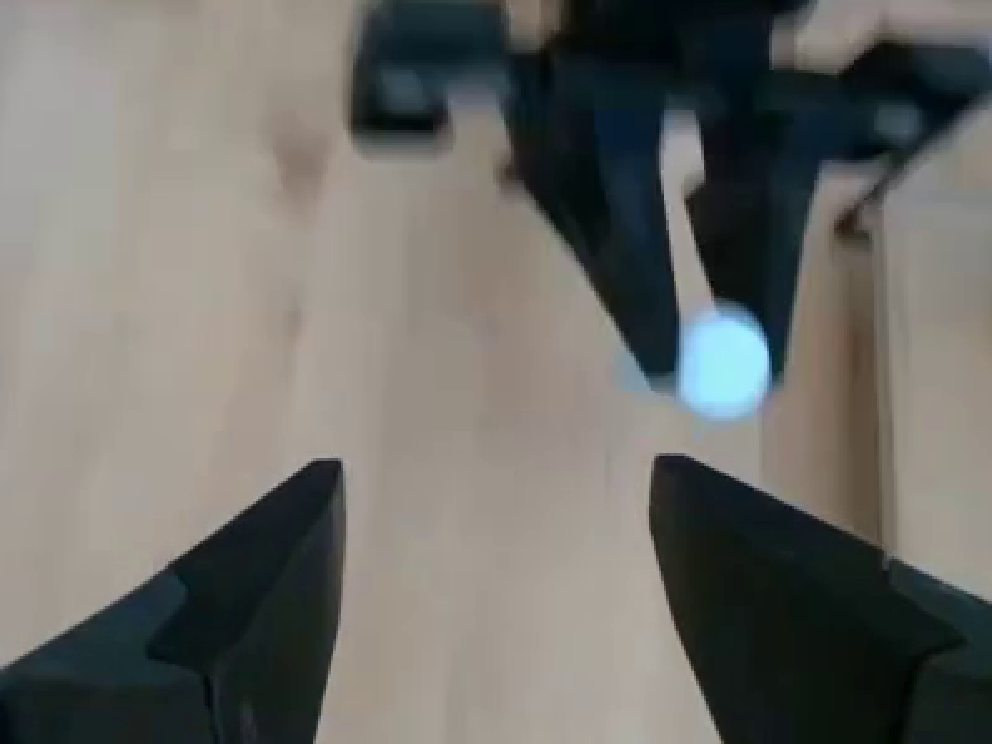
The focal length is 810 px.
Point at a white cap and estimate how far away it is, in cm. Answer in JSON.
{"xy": [725, 372], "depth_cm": 21.0}
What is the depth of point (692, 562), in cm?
9.6
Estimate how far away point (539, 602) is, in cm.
37.5
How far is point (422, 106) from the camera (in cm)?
22.1
